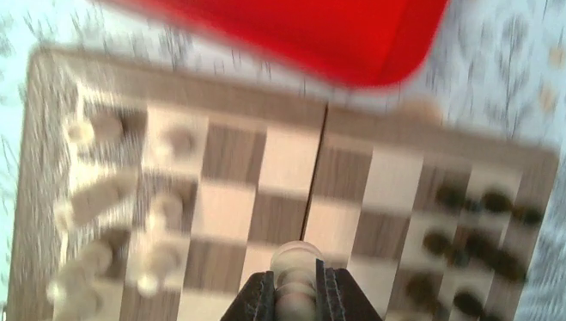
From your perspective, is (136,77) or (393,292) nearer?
(136,77)

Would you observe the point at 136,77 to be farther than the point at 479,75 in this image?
No

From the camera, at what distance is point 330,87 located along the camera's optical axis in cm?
21.5

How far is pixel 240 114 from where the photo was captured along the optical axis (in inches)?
7.37

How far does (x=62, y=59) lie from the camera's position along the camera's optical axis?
176mm

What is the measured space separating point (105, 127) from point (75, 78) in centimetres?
3.4

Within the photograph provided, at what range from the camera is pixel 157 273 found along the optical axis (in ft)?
0.570

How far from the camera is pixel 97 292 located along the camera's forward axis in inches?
7.67

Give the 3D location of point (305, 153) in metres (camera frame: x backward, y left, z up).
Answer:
(-0.193, -0.012, 0.004)

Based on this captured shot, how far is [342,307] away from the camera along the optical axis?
6.9 cm

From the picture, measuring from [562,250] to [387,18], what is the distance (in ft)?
0.657

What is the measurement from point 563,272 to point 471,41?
6.89 inches

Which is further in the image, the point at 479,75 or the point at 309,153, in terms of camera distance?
the point at 479,75

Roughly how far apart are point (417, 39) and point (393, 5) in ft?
0.151

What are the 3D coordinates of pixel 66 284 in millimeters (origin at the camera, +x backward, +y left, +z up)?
(-153, 89, -51)

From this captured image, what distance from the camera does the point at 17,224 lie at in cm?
18.6

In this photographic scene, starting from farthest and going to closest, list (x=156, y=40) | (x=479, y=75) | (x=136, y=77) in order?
(x=479, y=75) > (x=156, y=40) > (x=136, y=77)

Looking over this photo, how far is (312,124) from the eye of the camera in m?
0.191

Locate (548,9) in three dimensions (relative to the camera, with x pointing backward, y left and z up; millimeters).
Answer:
(-221, -164, 93)

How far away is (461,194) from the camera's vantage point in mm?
207

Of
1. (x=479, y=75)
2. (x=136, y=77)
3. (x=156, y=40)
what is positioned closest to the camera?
(x=136, y=77)

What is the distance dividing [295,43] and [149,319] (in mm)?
171

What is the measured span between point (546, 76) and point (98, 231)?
279 mm
